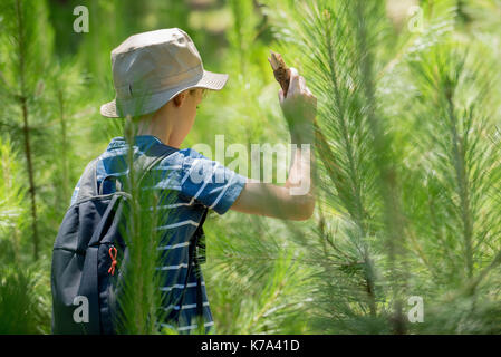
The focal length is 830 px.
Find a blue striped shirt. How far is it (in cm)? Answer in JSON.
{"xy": [185, 218], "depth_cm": 177.5}
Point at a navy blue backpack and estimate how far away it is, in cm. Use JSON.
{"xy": [98, 253], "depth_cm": 170.3}
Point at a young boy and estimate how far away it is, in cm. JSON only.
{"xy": [167, 122], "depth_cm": 188.2}
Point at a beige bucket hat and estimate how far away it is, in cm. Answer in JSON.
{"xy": [156, 71], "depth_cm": 182.9}
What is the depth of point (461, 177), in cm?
149.3
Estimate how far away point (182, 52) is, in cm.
186.2
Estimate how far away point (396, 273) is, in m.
1.592
